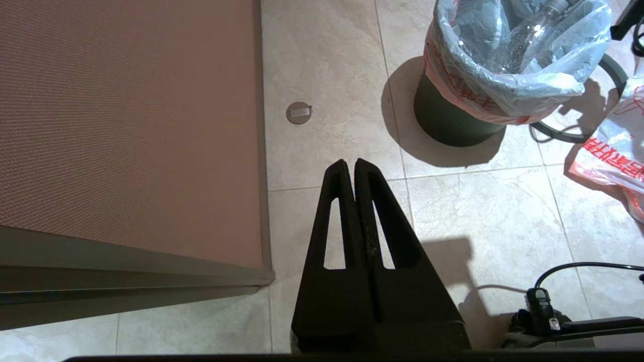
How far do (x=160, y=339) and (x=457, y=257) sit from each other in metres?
0.610

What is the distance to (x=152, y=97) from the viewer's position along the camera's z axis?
0.836ft

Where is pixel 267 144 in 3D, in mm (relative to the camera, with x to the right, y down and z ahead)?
(-123, -95, 751)

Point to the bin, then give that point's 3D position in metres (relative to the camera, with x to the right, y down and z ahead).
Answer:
(450,118), at (0.259, -0.135, 0.657)

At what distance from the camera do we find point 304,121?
77.0cm

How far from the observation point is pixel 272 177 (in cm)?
72.2

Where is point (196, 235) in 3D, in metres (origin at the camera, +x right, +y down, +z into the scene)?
(-0.121, 0.048, 0.318)

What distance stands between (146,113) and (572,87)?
525 millimetres

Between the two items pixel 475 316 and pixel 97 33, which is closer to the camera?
pixel 97 33

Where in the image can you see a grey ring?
(612, 75)

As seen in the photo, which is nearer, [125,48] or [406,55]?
[125,48]

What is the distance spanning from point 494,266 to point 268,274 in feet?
1.469

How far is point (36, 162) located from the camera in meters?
0.149

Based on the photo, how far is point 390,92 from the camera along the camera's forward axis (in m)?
0.799

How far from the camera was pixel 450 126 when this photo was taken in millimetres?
684

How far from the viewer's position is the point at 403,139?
752 millimetres

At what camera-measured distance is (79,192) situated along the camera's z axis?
173 millimetres

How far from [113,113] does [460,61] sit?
42.9 centimetres

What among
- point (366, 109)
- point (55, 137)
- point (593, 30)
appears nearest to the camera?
point (55, 137)
